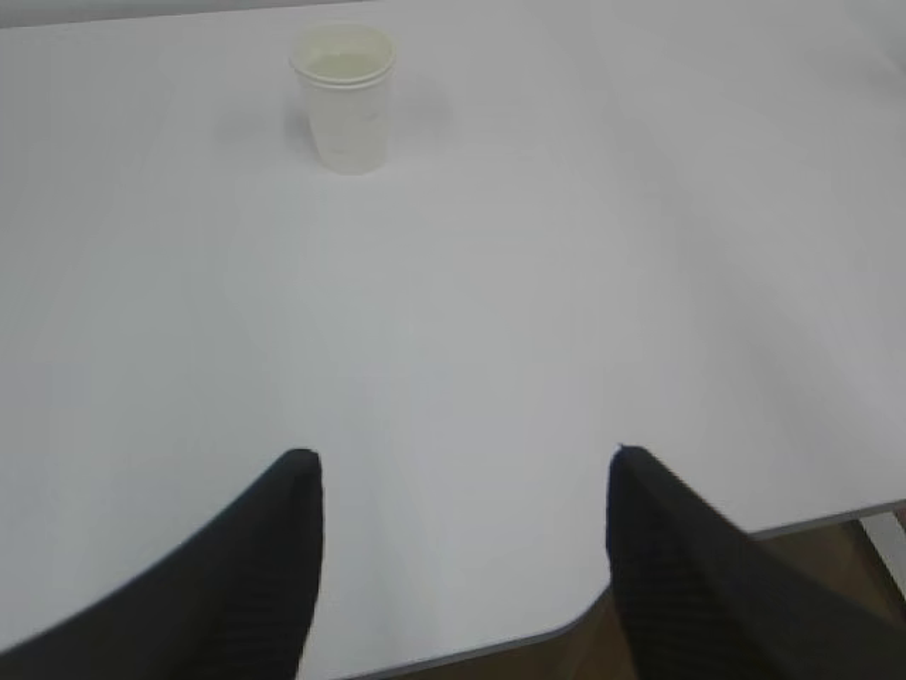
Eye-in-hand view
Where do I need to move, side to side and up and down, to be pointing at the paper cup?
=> left by 0.078m and up by 0.040m
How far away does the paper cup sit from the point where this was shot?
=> 0.473m
